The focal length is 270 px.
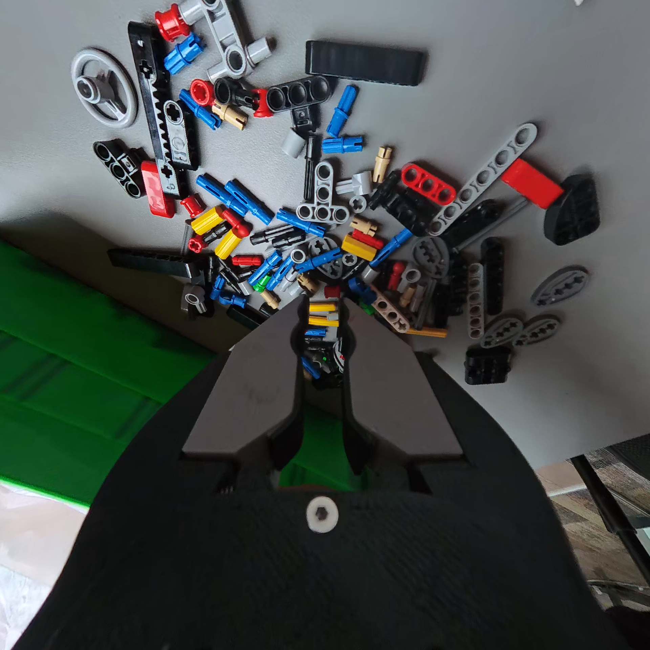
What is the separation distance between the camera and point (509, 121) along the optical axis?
99 mm

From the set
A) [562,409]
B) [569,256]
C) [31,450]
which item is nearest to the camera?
[31,450]

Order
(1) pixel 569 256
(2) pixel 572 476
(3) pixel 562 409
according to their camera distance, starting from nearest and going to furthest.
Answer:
(1) pixel 569 256, (3) pixel 562 409, (2) pixel 572 476

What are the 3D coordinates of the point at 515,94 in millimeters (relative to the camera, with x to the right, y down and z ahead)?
(66, -80, 94)

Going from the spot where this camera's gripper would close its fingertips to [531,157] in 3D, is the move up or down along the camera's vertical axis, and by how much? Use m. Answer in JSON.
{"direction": "up", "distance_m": 0.049}

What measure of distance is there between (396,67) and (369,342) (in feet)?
0.30

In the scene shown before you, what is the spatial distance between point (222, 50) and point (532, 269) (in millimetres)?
153

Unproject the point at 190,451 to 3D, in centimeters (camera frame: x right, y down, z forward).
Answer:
(-3.2, 3.0, 6.4)

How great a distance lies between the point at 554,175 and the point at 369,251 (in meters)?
0.08

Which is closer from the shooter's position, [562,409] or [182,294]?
[182,294]

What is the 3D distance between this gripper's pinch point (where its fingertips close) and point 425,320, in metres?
0.06

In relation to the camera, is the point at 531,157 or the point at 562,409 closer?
the point at 531,157

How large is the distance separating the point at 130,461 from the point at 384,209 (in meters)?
0.12

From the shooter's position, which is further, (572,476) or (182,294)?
(572,476)

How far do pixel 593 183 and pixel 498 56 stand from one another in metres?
0.06

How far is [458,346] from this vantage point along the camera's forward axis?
163 mm

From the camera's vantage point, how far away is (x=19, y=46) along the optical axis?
10.3 centimetres

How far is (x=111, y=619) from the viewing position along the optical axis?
39 millimetres

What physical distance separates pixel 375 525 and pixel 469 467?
0.03m

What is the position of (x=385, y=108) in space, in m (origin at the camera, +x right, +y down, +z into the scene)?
(0.023, -0.080, 0.101)

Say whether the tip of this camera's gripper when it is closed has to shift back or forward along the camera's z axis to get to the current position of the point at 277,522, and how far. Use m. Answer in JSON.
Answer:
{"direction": "back", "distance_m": 0.103}

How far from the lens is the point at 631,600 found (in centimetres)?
200.6

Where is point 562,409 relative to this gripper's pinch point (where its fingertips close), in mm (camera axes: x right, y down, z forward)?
(162, 73, 33)

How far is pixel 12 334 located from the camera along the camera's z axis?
0.12 m

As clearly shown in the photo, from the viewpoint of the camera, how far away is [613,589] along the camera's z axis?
82.90 inches

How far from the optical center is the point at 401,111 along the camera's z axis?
3.98 inches

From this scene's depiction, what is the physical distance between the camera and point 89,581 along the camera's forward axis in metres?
0.04
